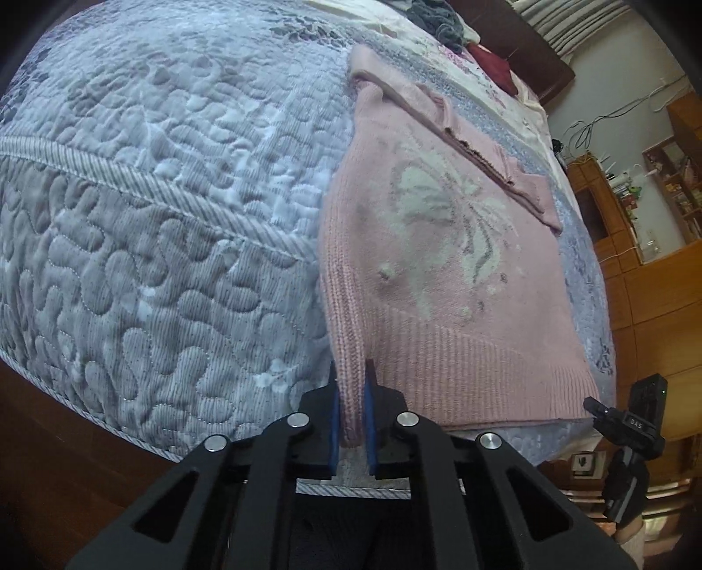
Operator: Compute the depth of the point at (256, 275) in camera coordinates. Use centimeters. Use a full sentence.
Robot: The point at (256, 275) appears at a camera distance of 14.7 cm.
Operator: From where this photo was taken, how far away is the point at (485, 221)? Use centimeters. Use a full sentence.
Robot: The estimated depth of the point at (485, 221) from the camera is 28.5 cm.
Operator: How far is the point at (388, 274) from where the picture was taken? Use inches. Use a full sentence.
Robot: The point at (388, 274) lies at roughly 6.7 in from the camera.
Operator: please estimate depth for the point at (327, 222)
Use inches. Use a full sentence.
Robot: The point at (327, 222) appears at a camera distance of 5.8 in.
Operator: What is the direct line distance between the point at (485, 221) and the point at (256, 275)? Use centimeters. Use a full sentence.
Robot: The point at (485, 221) and the point at (256, 275) sit about 26.7 cm from each other.
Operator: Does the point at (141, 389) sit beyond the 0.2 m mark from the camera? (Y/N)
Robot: N
